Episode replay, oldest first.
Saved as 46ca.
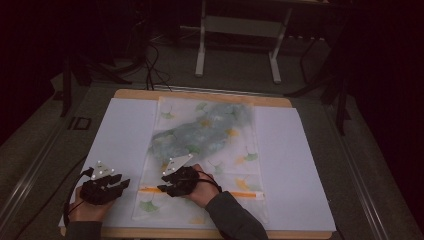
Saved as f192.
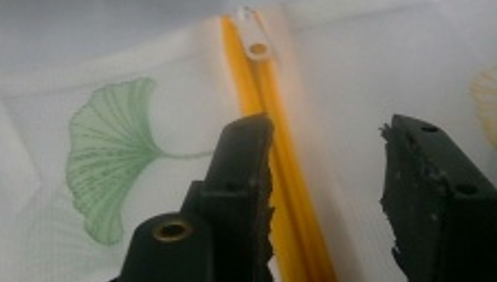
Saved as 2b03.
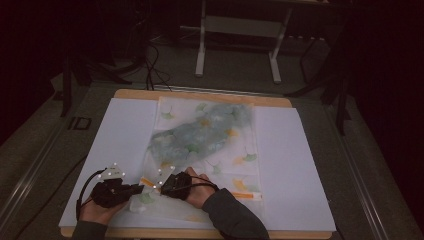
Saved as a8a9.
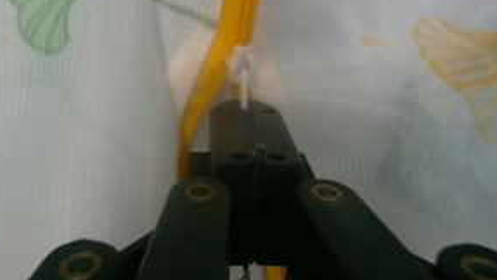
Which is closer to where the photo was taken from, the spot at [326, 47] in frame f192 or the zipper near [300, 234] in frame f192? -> the zipper near [300, 234] in frame f192
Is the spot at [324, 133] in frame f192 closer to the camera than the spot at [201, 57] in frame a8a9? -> no
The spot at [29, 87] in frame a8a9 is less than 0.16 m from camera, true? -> yes
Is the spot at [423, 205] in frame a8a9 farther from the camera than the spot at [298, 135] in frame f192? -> no
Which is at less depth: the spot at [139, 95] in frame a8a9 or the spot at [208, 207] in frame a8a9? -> the spot at [208, 207] in frame a8a9
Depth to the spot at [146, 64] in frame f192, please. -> approximately 0.168 m
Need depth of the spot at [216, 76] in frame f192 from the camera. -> approximately 0.162 m
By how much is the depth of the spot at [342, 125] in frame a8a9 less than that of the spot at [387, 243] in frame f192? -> 0.020 m
